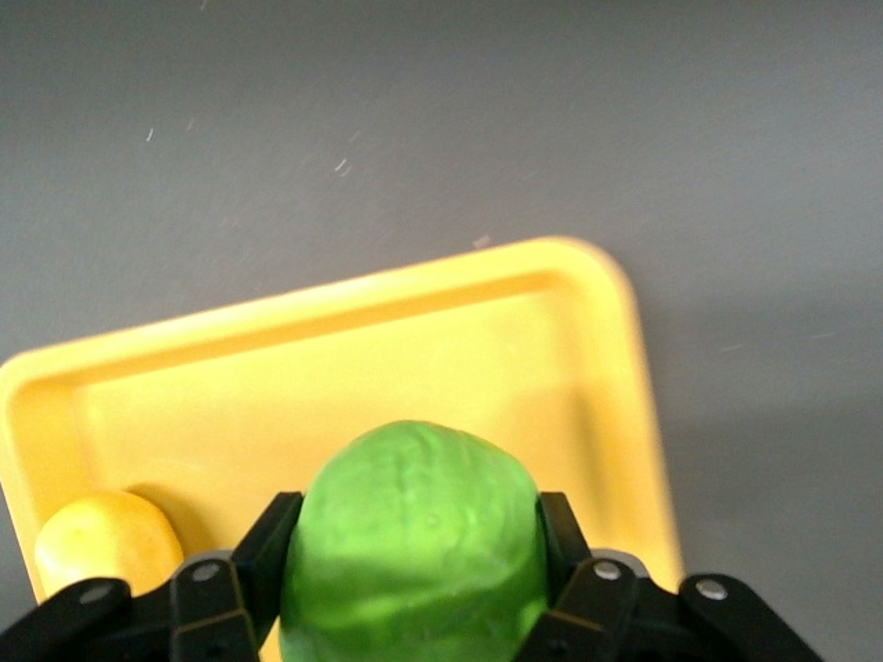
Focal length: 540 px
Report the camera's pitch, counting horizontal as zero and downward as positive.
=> 82°
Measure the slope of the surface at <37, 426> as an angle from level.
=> 66°
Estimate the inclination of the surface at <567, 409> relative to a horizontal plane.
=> 6°
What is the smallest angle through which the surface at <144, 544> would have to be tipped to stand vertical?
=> 14°
